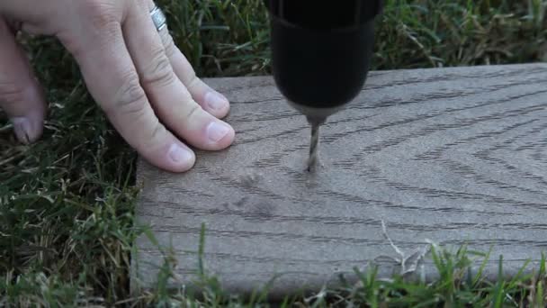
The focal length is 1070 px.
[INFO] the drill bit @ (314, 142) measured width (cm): 0.5
